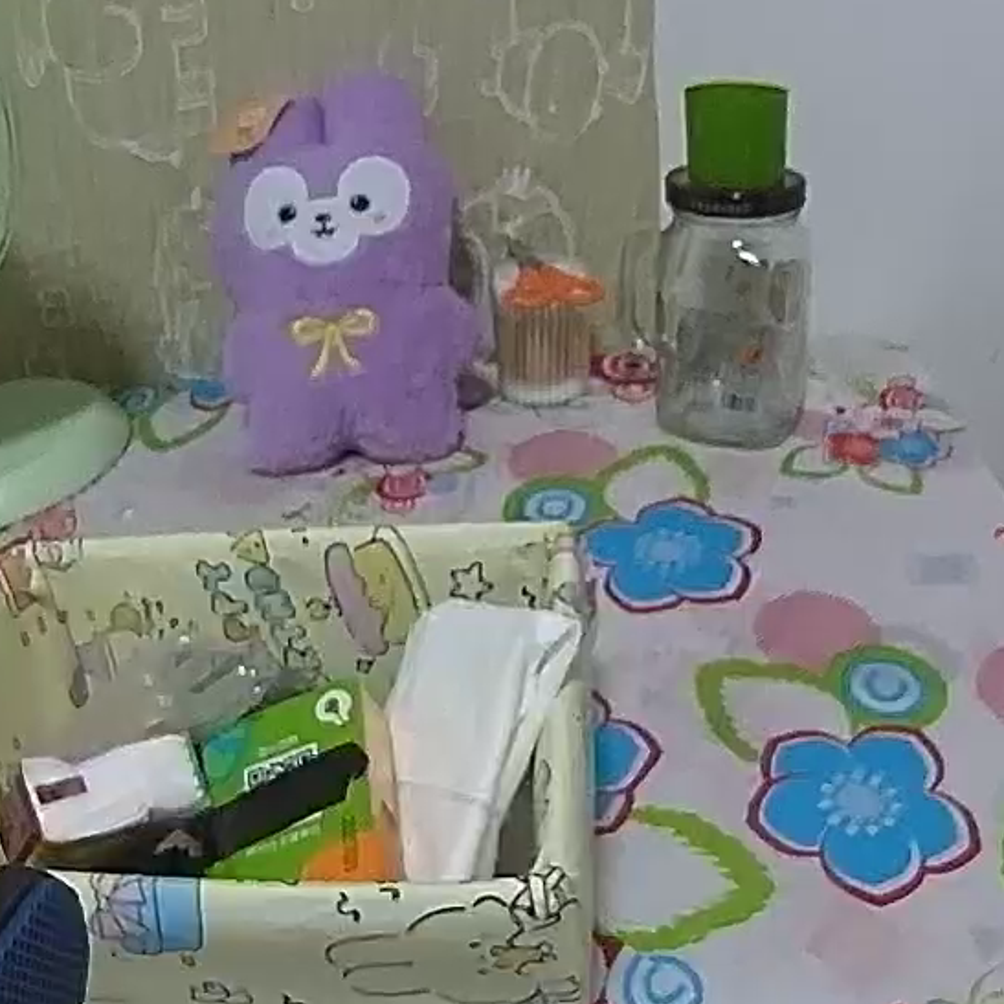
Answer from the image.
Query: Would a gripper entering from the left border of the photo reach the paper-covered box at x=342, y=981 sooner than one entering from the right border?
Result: Yes.
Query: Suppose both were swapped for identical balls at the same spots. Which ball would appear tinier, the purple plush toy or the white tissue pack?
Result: The purple plush toy.
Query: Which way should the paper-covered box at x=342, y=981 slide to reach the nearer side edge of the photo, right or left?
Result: Left.
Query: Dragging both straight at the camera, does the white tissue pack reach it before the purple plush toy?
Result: Yes.
